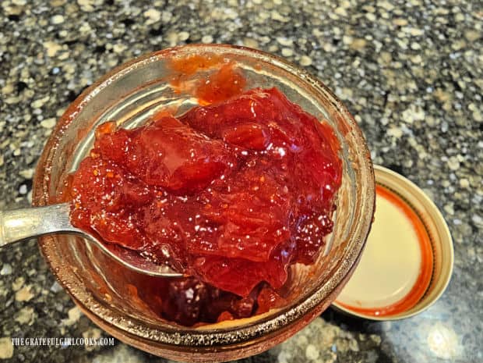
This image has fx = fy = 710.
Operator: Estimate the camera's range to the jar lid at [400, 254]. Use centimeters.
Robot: ~31.4 centimeters
